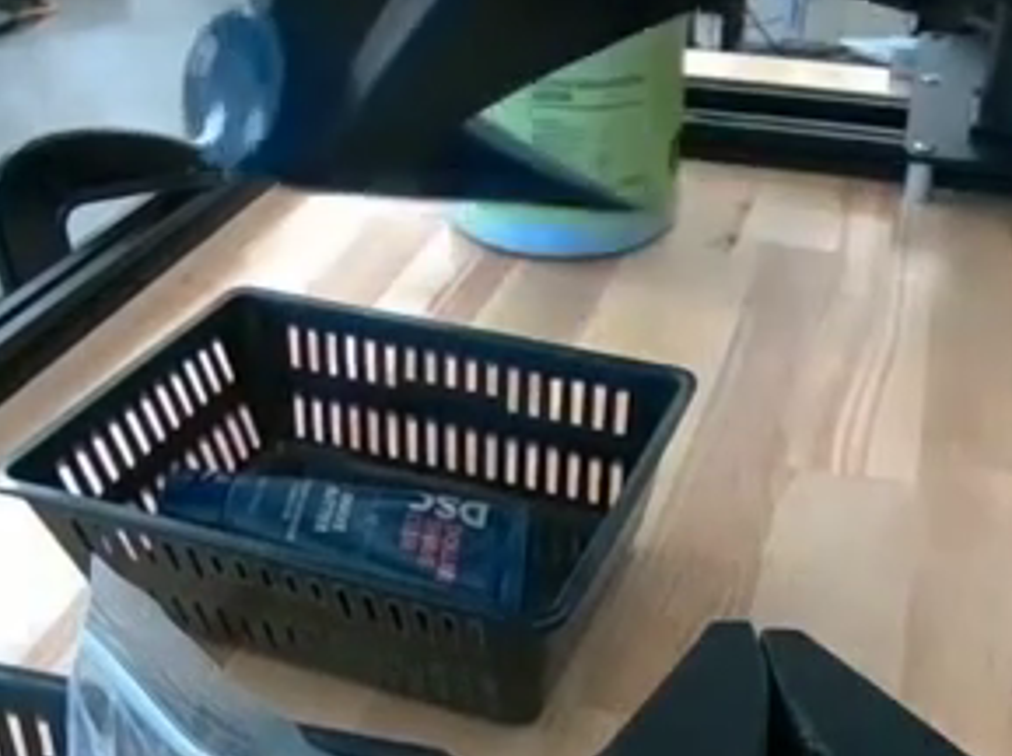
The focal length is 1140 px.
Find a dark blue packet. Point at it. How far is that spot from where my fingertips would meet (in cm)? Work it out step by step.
Where the fingertips would meet: at (757, 698), depth ≈ 11.0 cm
Dark blue packet: at (407, 537), depth ≈ 30.8 cm
Ahead = object depth - fingertip depth = 30.8 - 11.0 = 19.8 cm
Right of the fingertips ≈ -7.6 cm
Down from the fingertips ≈ -0.9 cm
Distance = √(ahead² + right² + down²) = √(19.8² + (-7.6)² + (-0.9)²) = 21.2 cm
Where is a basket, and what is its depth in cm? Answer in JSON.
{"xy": [306, 386], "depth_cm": 35.9}
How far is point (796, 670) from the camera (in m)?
0.093
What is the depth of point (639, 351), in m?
0.440
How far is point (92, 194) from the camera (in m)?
0.486
